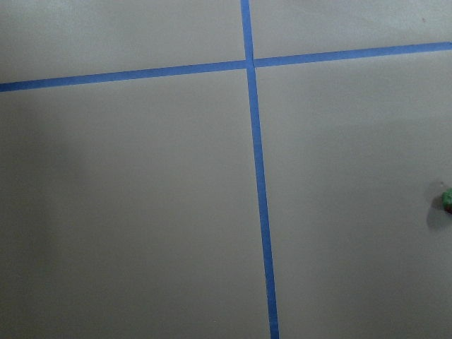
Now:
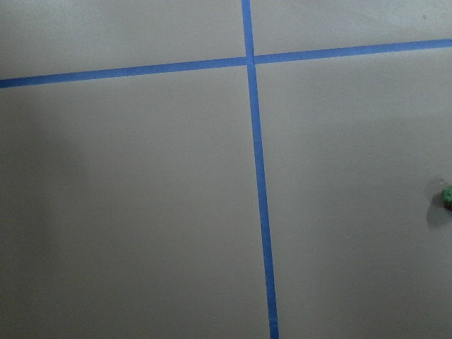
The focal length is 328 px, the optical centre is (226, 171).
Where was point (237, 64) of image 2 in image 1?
[237, 68]
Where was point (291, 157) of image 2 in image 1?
[291, 160]
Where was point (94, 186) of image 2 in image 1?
[94, 190]
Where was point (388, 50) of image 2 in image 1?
[388, 53]
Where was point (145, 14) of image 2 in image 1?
[145, 18]
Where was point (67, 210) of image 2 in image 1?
[67, 214]
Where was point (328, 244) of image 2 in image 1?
[328, 247]
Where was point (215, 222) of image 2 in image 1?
[215, 226]
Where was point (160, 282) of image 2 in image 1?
[160, 285]
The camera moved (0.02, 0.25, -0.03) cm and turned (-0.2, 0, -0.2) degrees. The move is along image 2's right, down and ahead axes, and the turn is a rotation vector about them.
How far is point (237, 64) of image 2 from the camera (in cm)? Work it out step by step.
In image 1: (237, 68)
Lens distortion: small
With the camera's turn undone = (237, 68) rotated by (0.2, 0, 0.2) degrees = (237, 67)
Disparity in y = 67 - 64 = 3 px, too small to triangulate
Estimated depth ≈ 37.9 cm
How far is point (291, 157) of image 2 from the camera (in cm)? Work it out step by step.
In image 1: (291, 160)
Lens distortion: small
With the camera's turn undone = (291, 160) rotated by (0.2, 0, 0.2) degrees = (291, 159)
Disparity in y = 159 - 157 = 2 px, too small to triangulate
Estimated depth ≈ 37.7 cm
